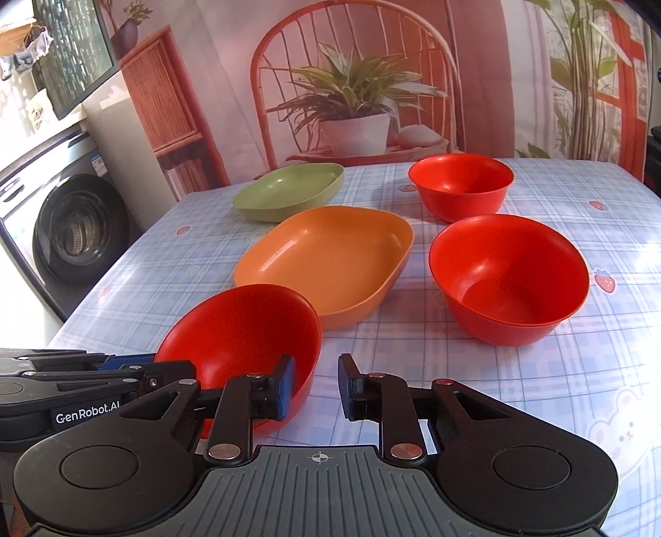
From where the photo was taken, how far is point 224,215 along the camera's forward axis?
1.534ft

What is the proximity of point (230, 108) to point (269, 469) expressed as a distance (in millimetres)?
692

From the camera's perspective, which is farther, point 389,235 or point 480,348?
point 389,235

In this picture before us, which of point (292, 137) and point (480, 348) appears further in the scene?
point (292, 137)

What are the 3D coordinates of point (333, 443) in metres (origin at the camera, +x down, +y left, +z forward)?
(0.095, -0.010, 0.170)

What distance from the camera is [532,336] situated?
147 millimetres

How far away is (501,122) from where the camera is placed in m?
0.467

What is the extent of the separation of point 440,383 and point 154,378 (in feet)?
0.493

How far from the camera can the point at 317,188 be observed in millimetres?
440

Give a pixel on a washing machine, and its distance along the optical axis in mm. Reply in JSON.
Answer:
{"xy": [70, 231], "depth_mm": 1034}

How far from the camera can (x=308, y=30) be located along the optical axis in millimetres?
424

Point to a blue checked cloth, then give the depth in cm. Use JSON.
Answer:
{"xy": [537, 392], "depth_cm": 15.0}

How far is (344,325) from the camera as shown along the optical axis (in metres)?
0.226

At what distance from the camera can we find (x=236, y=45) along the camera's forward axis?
0.463m

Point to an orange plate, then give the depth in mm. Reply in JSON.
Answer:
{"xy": [330, 256], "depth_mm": 300}

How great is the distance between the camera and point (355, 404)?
9.4 centimetres

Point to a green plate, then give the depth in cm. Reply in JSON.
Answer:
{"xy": [289, 190], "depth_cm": 45.9}

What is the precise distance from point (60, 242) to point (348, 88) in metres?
1.278

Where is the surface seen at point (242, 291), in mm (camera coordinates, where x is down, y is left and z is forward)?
(3, 48, 194)

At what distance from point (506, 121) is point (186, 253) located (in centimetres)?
63.0

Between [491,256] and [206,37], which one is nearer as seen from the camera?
[491,256]
